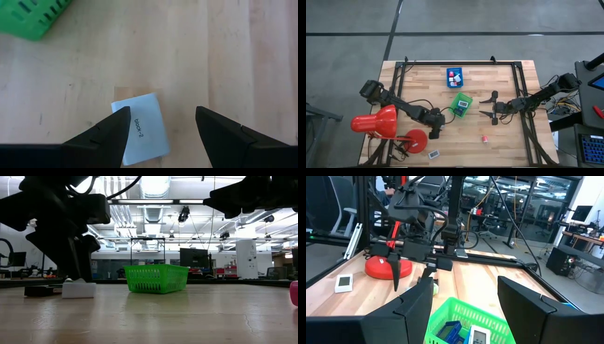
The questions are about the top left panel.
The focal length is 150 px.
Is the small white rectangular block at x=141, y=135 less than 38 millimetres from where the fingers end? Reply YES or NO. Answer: YES
